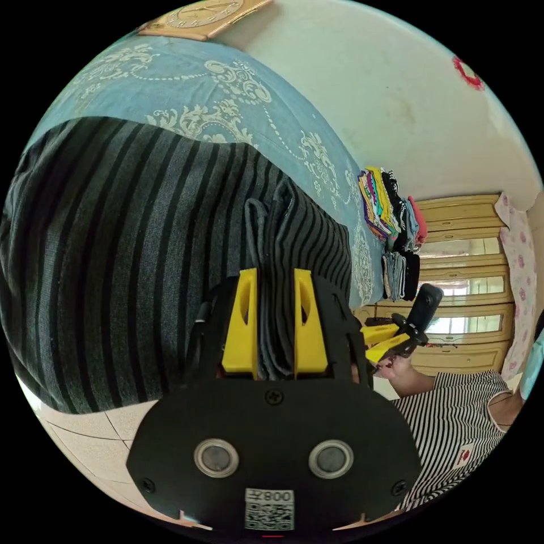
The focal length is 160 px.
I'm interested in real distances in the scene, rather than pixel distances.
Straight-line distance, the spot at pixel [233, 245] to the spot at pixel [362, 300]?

~41.2 inches

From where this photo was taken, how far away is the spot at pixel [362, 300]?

~40.7 inches

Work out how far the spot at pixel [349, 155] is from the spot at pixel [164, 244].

~69.7 inches

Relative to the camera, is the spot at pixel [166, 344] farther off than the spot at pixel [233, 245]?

nope

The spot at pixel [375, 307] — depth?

~94.1 inches

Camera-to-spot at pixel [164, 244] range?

~8.1 inches

